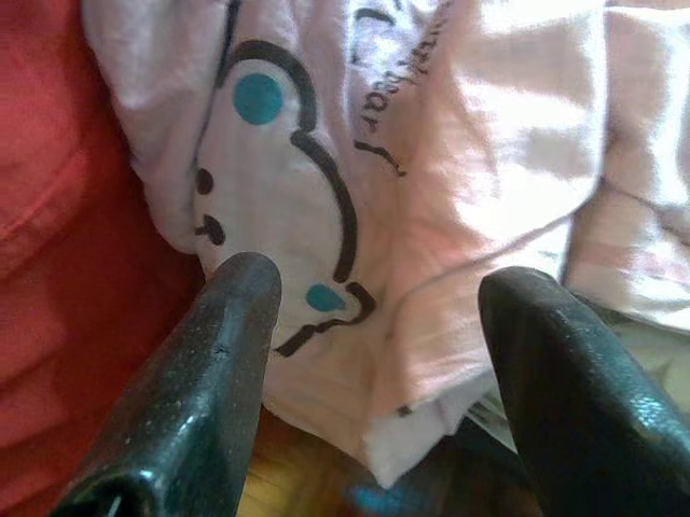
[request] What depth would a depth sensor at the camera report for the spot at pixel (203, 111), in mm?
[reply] Maybe 243 mm.
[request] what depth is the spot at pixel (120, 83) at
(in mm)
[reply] I'd estimate 233 mm.
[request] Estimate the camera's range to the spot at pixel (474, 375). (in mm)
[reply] Looks like 163 mm.
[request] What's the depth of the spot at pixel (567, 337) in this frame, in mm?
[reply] Close to 68 mm.
